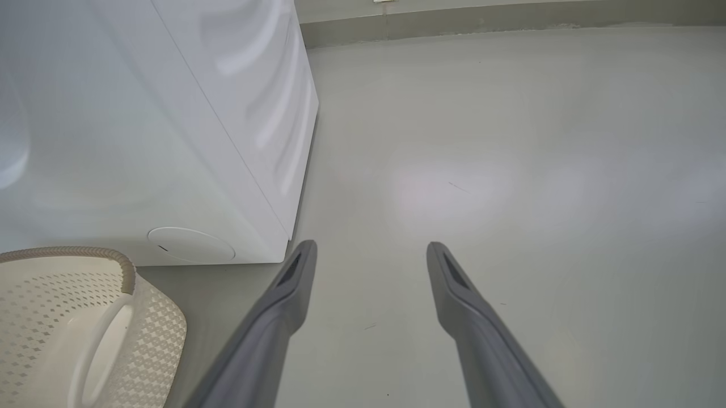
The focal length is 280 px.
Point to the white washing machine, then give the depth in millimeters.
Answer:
[141, 113], 196 millimeters

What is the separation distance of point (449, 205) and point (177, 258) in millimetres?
413

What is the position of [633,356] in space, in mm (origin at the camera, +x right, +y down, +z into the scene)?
(296, 168, 286)

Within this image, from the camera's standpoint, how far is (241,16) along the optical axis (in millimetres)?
299

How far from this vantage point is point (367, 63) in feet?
2.44

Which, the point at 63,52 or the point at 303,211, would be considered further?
the point at 303,211

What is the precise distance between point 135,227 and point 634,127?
0.82 m

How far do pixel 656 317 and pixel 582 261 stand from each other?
0.310ft

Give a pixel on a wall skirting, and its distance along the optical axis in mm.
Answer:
(510, 17), 751 mm

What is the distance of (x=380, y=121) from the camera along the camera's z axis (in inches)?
23.33

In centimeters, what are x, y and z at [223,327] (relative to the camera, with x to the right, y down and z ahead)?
(-18.9, 16.9, 37.2)

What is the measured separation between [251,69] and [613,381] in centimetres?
52.7

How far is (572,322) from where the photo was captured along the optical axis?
1.039 feet

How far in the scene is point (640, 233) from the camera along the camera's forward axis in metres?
0.37

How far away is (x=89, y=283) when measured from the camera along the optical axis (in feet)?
1.19

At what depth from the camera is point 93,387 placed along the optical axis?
0.23 meters

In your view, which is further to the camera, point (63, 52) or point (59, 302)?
point (59, 302)

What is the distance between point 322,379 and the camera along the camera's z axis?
0.32 metres

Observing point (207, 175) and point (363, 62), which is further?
point (363, 62)
